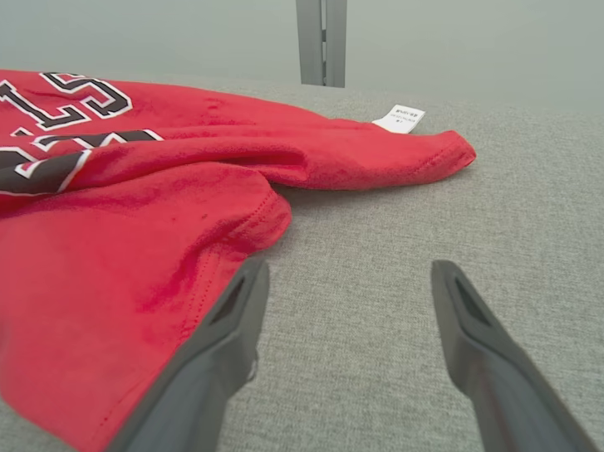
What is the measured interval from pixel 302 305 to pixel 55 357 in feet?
0.310

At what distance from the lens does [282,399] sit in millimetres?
153

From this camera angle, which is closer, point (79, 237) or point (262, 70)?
point (79, 237)

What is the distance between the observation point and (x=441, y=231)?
21.4 cm

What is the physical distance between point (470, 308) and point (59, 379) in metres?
0.136

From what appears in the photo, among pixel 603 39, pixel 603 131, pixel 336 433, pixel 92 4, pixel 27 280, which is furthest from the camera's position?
pixel 92 4

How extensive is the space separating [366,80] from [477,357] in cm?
65.6

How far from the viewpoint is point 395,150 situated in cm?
23.5

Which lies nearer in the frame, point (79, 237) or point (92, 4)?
point (79, 237)

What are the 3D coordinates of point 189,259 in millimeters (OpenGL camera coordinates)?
(-49, -15, -186)

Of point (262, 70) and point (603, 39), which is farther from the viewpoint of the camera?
point (262, 70)

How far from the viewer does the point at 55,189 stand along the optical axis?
0.216 metres

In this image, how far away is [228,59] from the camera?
0.709m

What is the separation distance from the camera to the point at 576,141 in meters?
0.291

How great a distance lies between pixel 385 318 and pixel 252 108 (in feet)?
0.587

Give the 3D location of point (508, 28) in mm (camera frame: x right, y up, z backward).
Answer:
(298, 286, -574)

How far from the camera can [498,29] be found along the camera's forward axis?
579 mm

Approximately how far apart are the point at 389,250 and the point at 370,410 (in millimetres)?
82

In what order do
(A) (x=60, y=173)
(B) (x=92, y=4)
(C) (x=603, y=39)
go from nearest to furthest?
(A) (x=60, y=173) < (C) (x=603, y=39) < (B) (x=92, y=4)

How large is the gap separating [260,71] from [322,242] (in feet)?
1.871

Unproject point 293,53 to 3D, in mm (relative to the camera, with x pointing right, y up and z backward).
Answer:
(-12, 280, -677)

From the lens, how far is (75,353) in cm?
15.2

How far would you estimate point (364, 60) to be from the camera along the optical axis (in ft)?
2.159
